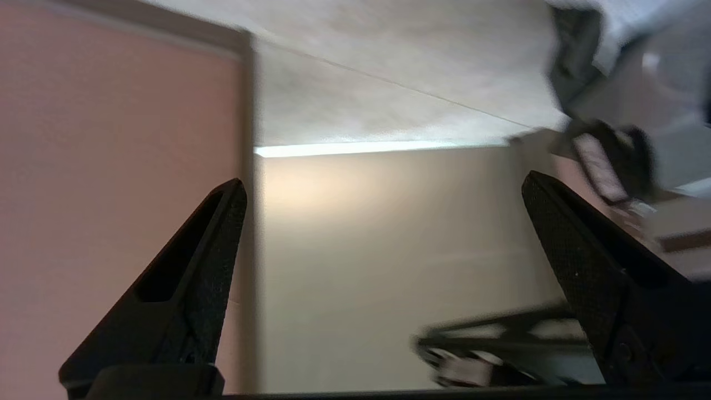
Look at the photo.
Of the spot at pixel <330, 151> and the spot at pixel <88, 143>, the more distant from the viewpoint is the spot at pixel <330, 151>.
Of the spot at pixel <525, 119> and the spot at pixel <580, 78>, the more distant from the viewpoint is the spot at pixel <525, 119>.
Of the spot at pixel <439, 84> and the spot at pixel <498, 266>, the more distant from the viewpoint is the spot at pixel <498, 266>.
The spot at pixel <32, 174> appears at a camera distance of 0.346 metres.
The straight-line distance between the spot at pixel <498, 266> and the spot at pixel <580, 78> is 0.682 metres.
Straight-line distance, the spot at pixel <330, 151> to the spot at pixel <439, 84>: 0.311 metres.
